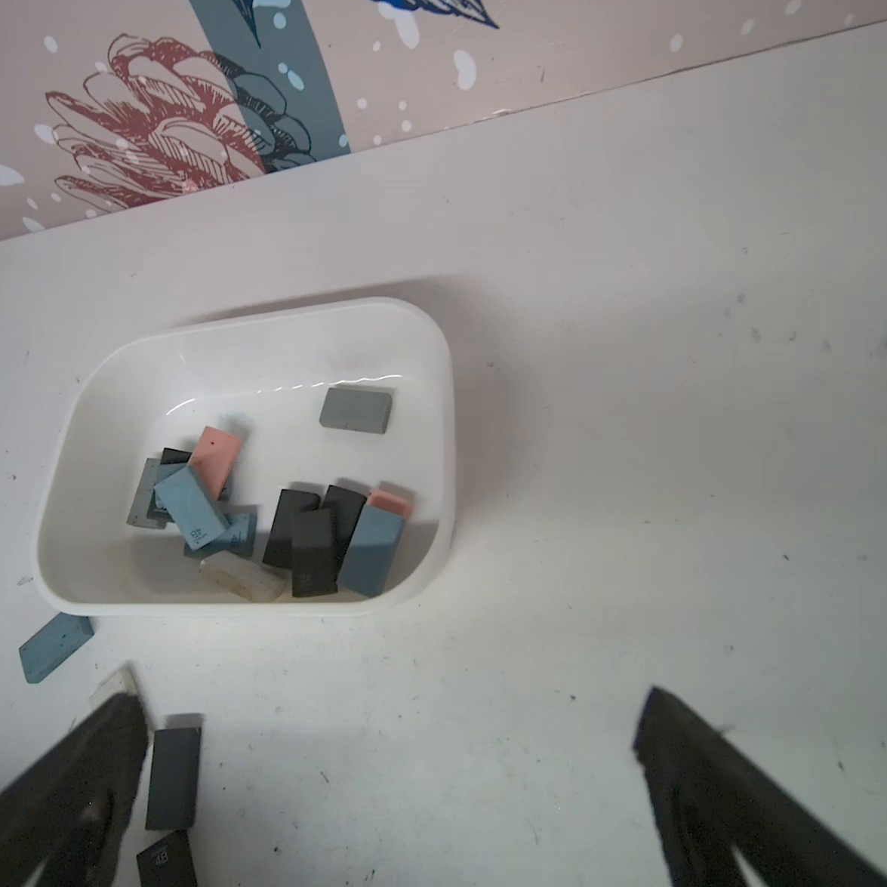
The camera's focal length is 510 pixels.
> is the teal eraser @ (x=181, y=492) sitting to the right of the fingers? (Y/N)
N
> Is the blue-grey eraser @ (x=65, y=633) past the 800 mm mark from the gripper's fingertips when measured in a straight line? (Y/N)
N
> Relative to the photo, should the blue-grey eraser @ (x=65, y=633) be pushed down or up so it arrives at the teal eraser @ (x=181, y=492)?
up
